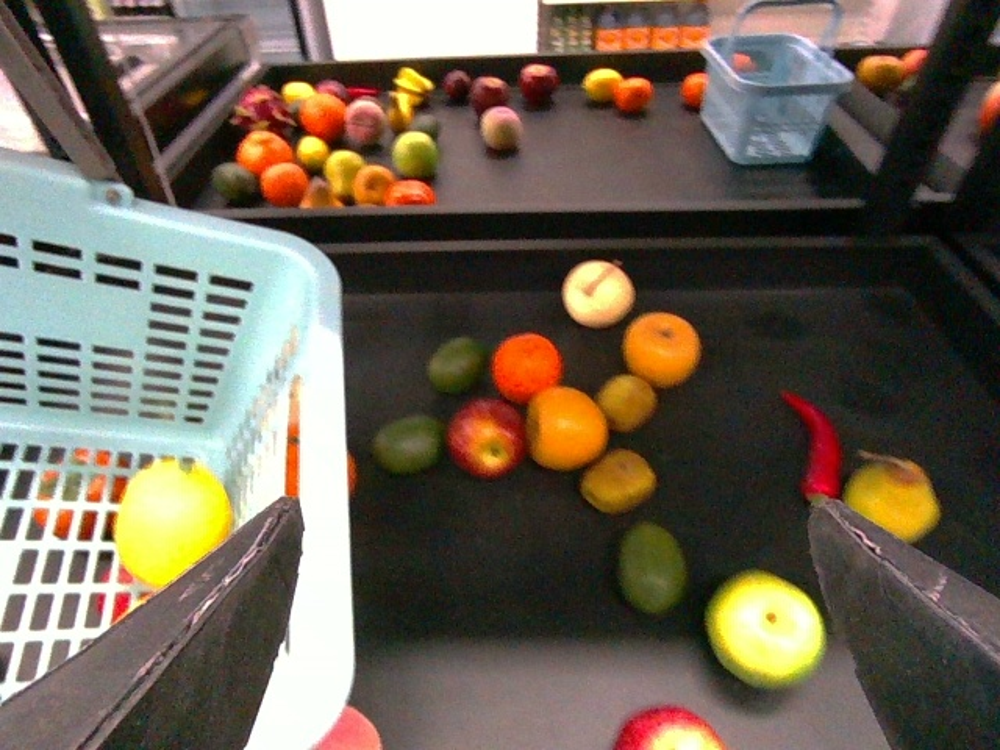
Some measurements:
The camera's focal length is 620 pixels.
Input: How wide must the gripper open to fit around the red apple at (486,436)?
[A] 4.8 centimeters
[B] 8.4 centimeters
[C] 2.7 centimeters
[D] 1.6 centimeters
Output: [B] 8.4 centimeters
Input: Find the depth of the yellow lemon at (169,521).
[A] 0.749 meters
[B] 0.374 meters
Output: [B] 0.374 meters
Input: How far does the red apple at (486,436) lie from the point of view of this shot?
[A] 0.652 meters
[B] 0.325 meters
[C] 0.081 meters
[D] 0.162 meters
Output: [A] 0.652 meters
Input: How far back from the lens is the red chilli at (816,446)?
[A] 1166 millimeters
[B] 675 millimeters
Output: [B] 675 millimeters
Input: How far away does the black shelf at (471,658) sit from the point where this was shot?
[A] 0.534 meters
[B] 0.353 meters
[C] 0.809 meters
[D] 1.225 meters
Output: [A] 0.534 meters
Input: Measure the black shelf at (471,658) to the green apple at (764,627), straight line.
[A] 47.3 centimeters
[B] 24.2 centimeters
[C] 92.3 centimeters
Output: [B] 24.2 centimeters
